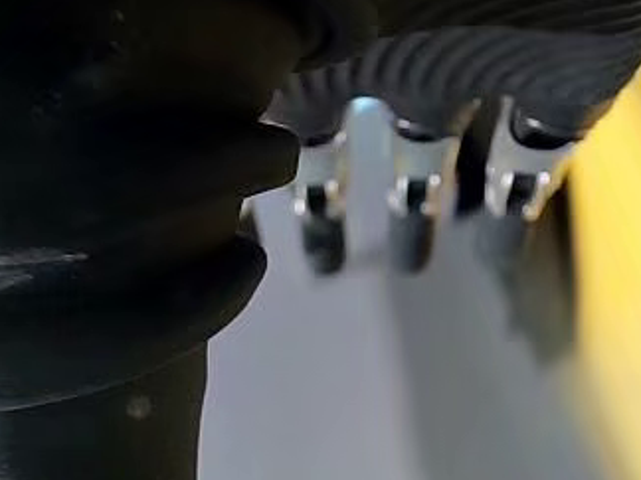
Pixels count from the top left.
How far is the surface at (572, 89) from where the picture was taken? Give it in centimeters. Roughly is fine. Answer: 11 cm
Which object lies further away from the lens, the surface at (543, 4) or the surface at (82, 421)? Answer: the surface at (543, 4)
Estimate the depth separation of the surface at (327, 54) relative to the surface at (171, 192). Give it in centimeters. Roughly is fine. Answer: 2 cm
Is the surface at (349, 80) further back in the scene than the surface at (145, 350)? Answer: yes
